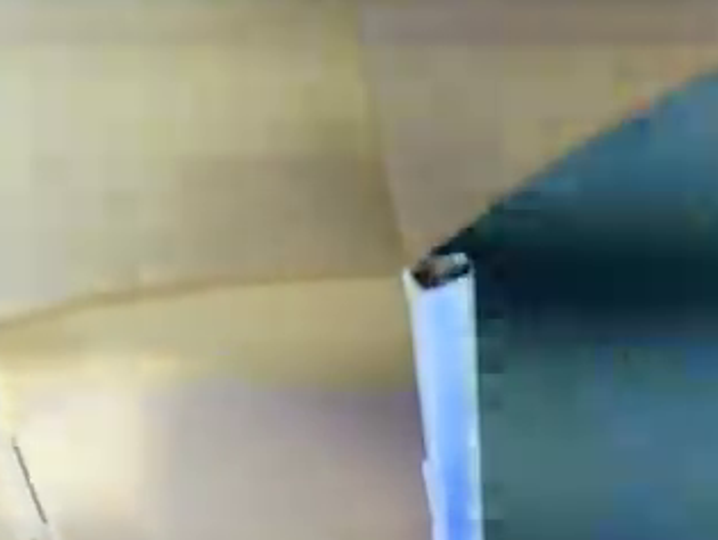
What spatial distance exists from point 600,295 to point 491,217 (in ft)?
0.090

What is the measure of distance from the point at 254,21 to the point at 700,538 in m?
0.170

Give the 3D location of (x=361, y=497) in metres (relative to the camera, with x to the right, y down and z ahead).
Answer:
(-0.001, 0.056, 0.110)

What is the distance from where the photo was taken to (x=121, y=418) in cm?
13.2

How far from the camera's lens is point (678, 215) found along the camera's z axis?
8.0 cm

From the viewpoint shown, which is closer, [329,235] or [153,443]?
[329,235]

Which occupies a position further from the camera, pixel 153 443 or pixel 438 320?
pixel 153 443

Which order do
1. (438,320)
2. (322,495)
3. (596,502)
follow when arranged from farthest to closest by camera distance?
1. (322,495)
2. (596,502)
3. (438,320)

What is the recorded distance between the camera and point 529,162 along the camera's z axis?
90mm

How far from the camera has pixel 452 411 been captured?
2.78 inches

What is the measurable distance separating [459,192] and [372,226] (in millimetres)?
20

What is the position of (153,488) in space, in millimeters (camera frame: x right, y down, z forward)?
(-69, 64, 131)

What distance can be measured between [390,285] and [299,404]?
0.037 m

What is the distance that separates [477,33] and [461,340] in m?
0.065

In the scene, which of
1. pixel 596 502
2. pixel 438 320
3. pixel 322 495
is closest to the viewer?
pixel 438 320

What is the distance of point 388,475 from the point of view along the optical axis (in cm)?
10.7

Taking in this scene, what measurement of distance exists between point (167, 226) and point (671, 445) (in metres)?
0.133

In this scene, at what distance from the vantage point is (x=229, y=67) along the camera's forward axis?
10.7 cm

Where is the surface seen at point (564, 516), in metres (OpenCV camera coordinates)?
(0.048, 0.058, 0.094)

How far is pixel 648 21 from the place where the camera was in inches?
3.05

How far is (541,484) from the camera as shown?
96mm

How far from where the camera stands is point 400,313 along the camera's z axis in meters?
0.103

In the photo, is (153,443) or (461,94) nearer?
(461,94)
